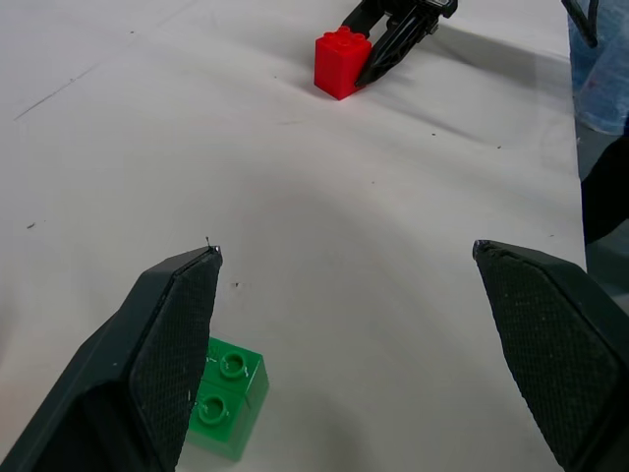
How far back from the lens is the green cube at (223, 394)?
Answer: Approx. 134 mm.
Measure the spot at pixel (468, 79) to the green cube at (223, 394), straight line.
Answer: Approx. 333 mm.
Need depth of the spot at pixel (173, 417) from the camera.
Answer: Approx. 69 mm.
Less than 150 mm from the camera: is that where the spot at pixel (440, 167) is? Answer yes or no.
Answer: No.
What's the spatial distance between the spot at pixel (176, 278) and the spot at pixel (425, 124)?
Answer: Approx. 270 mm.
